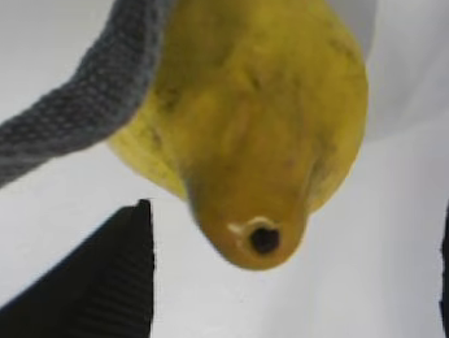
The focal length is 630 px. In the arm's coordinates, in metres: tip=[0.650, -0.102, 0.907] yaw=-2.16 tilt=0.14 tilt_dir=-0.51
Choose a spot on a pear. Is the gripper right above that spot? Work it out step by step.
Pear: at (252, 111)
Going straight down, the gripper lands at: (295, 246)
Error right in the image: about -0.009 m
Error up in the image: about 0.022 m
Image right, in the arm's axes = (cos(yaw), sin(yaw)) = (cos(-2.16), sin(-2.16)) = (-0.556, -0.831)
Image up, in the arm's axes = (-sin(yaw), cos(yaw)) = (0.831, -0.556)
Move = error right * image right + error up * image up = -0.009 * (-0.556, -0.831) + 0.022 * (0.831, -0.556) = (0.023, -0.005) m
New position = tip + move = (0.650, -0.102) + (0.023, -0.005) = (0.673, -0.107) m
Distance to move = sqrt(0.023^2 + (-0.005)^2) = 0.024 m
Lined up (within 0.02 m)? 0.024 >= 0.02, so no
